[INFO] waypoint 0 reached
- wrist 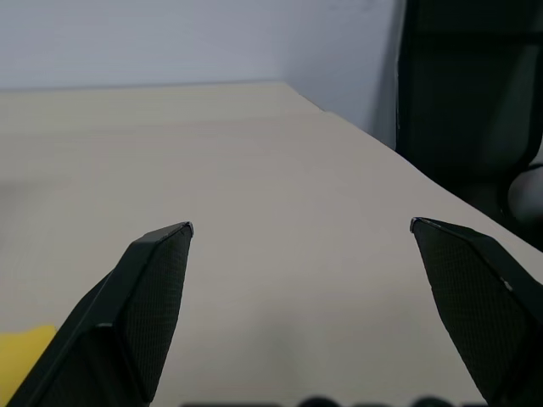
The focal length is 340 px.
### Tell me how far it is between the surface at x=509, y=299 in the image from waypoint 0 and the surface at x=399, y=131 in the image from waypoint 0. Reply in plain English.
I get 873 mm.

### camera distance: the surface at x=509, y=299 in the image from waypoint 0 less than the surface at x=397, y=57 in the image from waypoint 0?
Yes.

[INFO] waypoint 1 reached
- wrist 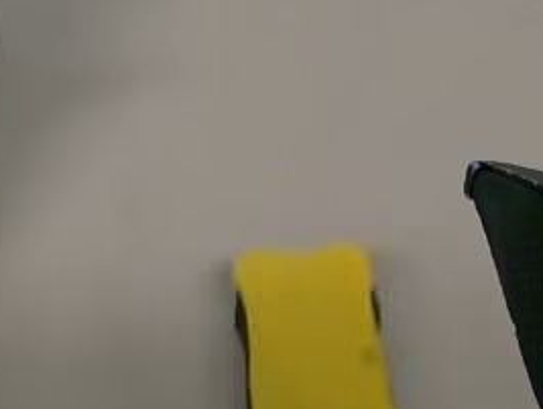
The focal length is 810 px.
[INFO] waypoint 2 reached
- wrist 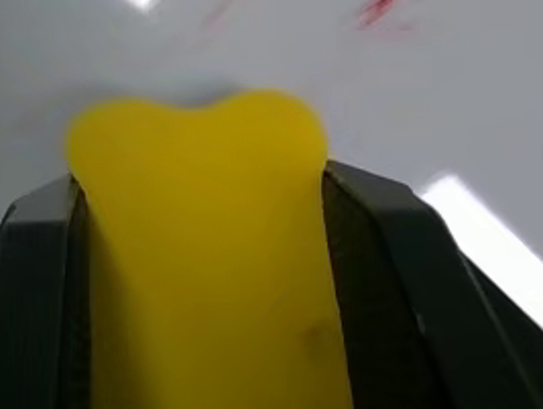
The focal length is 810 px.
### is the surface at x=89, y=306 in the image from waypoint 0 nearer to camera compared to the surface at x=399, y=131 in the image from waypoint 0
Yes.

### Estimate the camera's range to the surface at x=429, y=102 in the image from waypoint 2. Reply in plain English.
Looks like 122 mm.

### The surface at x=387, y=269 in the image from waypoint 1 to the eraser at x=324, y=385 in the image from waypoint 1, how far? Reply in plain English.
~48 mm

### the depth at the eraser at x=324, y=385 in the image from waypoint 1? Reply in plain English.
It's roughly 201 mm from the lens.

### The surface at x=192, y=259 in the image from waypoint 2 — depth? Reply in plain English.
Somewhere near 91 mm.

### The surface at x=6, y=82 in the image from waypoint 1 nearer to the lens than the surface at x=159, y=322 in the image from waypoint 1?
No.

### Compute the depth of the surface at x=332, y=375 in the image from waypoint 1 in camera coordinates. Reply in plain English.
Close to 202 mm.

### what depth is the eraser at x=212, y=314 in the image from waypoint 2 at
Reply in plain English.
89 mm or so.

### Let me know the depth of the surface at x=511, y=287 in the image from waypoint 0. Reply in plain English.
Approximately 64 mm.

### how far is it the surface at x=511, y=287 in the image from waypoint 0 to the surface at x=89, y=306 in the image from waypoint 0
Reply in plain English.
Estimated: 81 mm.

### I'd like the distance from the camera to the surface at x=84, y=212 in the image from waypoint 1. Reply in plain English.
Roughly 247 mm.

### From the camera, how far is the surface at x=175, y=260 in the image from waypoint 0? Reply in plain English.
Looks like 89 mm.

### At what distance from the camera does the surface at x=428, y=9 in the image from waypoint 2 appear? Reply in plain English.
About 121 mm.

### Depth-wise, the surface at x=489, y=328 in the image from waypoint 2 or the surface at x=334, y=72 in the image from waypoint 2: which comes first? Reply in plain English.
the surface at x=489, y=328 in the image from waypoint 2

